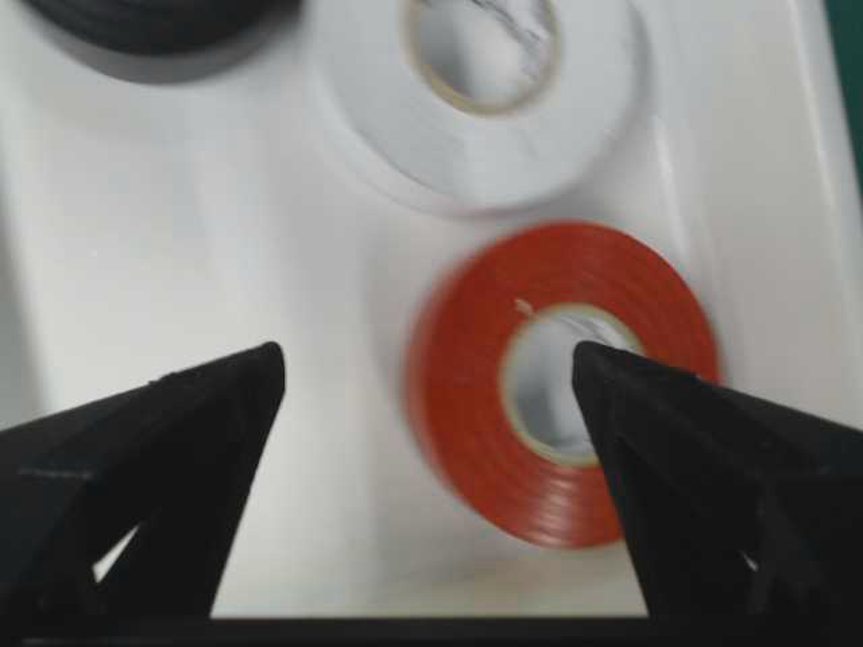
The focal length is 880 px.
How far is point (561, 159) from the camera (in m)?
0.199
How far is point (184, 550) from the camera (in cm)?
12.2
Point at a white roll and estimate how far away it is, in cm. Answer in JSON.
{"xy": [504, 142], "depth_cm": 19.5}
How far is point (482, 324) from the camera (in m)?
0.192
